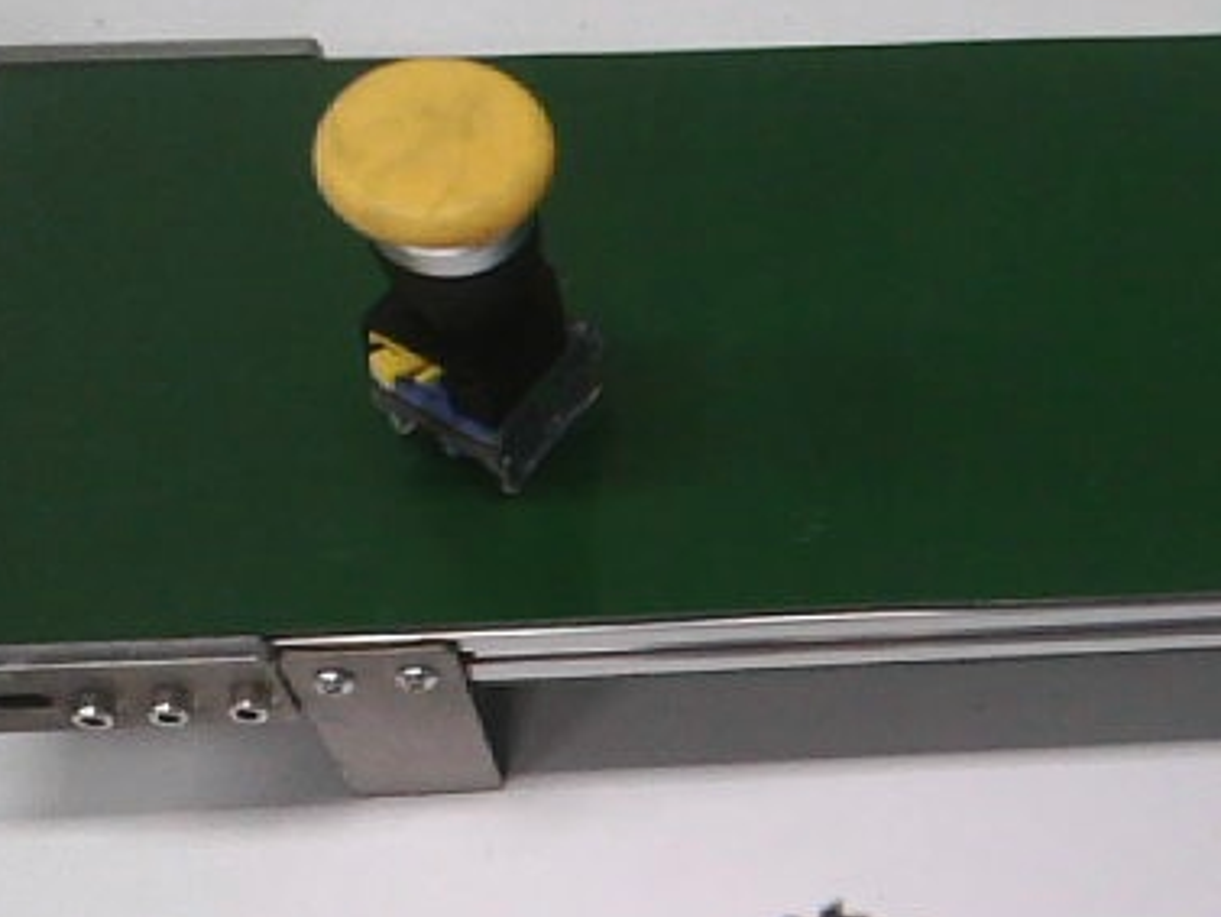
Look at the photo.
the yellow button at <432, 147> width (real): 0.038 meters
